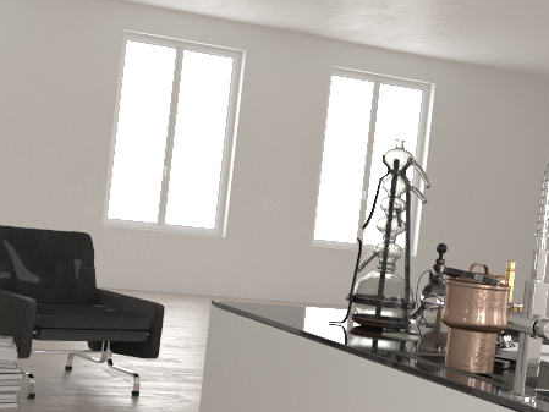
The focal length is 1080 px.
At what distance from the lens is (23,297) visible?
20.5ft

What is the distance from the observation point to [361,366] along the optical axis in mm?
3011

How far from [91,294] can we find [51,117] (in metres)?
7.17

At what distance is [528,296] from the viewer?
2451mm

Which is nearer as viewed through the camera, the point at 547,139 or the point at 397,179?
the point at 397,179

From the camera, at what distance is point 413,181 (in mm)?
16486

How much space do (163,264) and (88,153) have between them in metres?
1.83

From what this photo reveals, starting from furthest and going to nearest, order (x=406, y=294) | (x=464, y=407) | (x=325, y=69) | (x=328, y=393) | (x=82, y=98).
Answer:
(x=325, y=69)
(x=82, y=98)
(x=406, y=294)
(x=328, y=393)
(x=464, y=407)

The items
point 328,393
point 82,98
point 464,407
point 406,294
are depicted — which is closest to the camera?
point 464,407

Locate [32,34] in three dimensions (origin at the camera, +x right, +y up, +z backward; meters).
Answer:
(-3.12, 2.21, -13.87)

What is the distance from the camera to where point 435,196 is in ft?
54.1

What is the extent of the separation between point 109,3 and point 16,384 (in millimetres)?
9049

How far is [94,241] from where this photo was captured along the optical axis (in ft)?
47.0

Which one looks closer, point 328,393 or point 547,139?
point 328,393

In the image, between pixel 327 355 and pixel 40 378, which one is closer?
pixel 327 355

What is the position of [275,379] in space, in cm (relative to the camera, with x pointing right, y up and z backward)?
(0, -56, -350)

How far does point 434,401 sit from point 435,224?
13990mm

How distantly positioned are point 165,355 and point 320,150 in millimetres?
7391

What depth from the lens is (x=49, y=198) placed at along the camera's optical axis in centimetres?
1405

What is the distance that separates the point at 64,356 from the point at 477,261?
32.8 ft

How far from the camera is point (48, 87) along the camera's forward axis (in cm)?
1399

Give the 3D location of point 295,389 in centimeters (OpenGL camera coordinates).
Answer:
(6, -57, -336)

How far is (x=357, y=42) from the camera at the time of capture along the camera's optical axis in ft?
51.3
